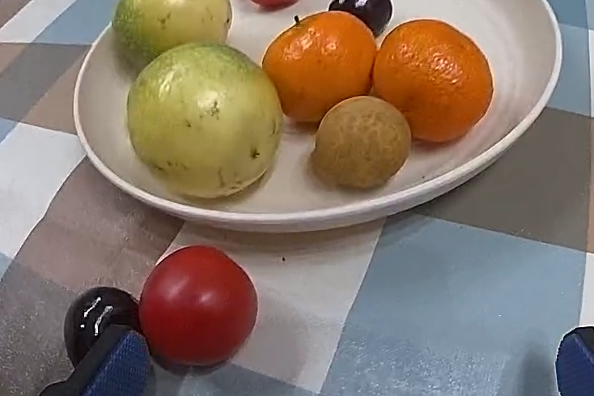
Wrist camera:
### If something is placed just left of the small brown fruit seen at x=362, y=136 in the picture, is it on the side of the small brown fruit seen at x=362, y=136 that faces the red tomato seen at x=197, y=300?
yes

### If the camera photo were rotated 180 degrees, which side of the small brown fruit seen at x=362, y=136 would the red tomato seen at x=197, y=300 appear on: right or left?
right

